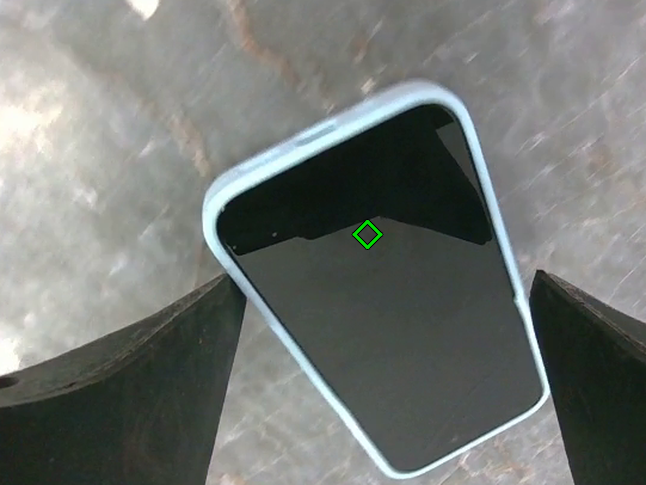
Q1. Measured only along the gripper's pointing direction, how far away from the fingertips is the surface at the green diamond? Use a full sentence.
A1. The remaining forward travel before the fingers are even with the surface at the green diamond is 1.2 cm.

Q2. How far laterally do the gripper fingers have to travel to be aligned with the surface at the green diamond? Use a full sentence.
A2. The side-to-side move that centers the gripper on the surface at the green diamond is 0.5 cm left.

